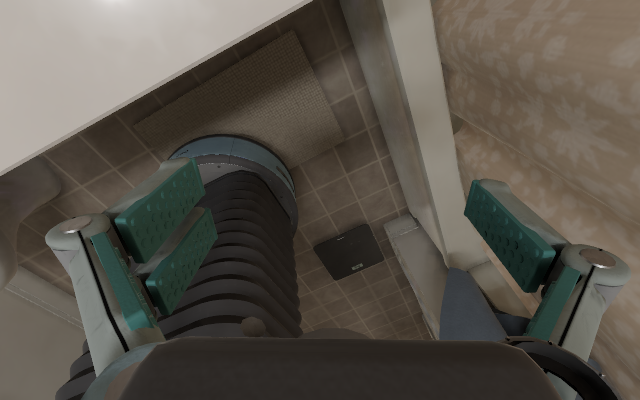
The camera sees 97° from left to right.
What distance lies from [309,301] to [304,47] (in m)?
1.320

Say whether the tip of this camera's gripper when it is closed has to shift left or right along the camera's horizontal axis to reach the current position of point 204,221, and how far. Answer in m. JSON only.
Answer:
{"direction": "left", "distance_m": 0.061}

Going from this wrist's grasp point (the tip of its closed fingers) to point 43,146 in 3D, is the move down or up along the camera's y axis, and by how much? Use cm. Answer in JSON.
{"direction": "up", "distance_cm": 4.5}

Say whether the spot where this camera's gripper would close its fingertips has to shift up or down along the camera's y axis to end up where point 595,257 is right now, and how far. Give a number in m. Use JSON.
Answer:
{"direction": "down", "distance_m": 0.017}

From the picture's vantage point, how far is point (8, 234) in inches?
31.23

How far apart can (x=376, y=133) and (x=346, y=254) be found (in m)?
0.641

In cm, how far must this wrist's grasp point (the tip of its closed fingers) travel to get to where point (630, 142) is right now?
35.2

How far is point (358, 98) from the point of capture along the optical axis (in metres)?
1.043

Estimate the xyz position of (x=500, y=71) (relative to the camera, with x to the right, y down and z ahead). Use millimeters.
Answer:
(279, -198, 438)

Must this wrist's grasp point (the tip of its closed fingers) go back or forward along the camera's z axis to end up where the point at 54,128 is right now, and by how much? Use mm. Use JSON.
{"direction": "forward", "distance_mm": 103}

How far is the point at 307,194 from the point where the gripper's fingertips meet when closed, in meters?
1.113

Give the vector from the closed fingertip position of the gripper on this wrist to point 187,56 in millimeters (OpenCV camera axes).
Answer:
(-110, -111, 88)

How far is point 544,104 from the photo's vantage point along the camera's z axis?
38.6 cm

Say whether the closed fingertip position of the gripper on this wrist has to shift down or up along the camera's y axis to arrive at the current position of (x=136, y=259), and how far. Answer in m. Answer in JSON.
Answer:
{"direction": "down", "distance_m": 0.020}

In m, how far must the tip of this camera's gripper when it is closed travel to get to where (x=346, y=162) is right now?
1.068

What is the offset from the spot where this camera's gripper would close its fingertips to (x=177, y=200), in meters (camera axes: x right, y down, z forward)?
(-0.062, 0.001, -0.022)

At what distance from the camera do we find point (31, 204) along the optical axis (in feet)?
3.076

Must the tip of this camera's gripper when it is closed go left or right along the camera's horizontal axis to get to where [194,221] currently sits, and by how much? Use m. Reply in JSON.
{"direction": "left", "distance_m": 0.063}

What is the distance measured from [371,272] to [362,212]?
44.2cm

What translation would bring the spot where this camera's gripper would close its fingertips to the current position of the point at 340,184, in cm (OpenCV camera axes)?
(8.3, -6.7, 110.8)
